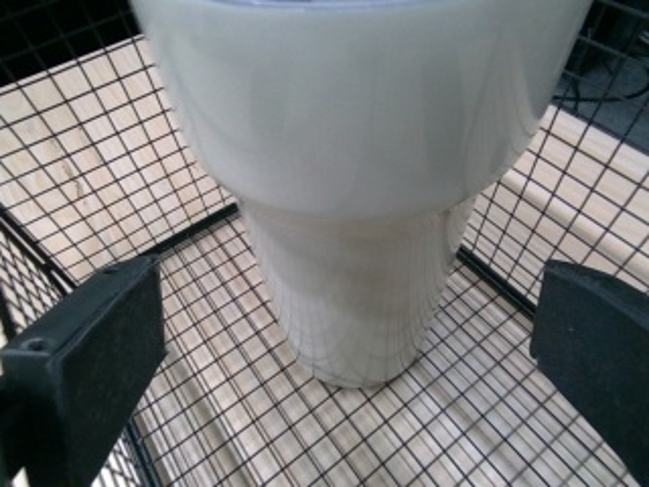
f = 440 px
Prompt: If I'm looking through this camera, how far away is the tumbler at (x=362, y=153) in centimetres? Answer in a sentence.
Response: The tumbler at (x=362, y=153) sits 7.9 cm from the camera.

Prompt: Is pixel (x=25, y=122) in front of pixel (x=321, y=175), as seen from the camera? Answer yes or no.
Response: No.

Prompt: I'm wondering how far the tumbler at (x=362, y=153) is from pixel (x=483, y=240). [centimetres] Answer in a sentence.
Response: In the real scene, pixel (x=483, y=240) and the tumbler at (x=362, y=153) are separated by 22.2 cm, point to point.

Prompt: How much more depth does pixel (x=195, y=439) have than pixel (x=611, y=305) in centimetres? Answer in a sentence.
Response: From the viewpoint, pixel (x=195, y=439) is farther than pixel (x=611, y=305) by approximately 13.7 cm.

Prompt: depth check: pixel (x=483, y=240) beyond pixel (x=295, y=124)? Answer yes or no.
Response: Yes.

